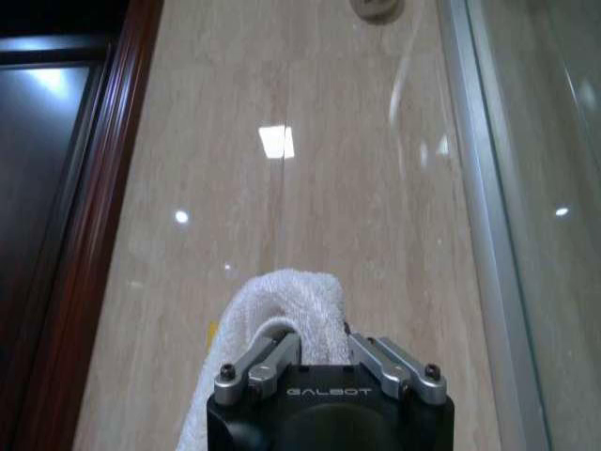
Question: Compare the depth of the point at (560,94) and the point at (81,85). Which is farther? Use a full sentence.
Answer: Comparing the point at (81,85) and the point at (560,94), the more distant object is the point at (81,85).

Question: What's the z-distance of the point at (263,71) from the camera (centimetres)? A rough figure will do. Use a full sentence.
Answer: The camera is separated from the point at (263,71) by 51 cm.

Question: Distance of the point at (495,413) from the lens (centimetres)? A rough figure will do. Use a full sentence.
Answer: The distance between the lens and the point at (495,413) is 34 cm.

